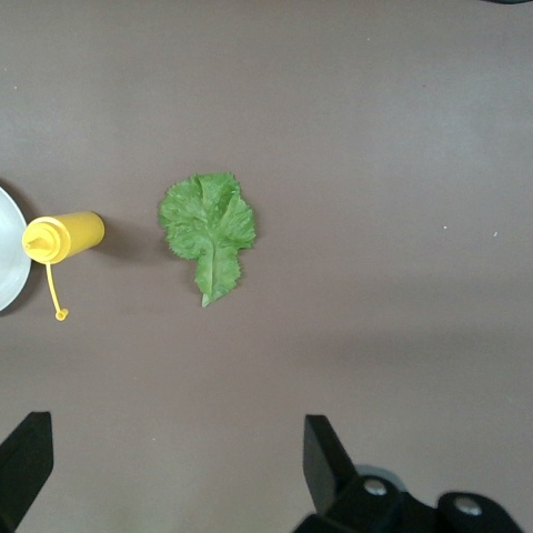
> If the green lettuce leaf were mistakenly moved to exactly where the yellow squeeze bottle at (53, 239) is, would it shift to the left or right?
left
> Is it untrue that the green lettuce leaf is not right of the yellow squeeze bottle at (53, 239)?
yes
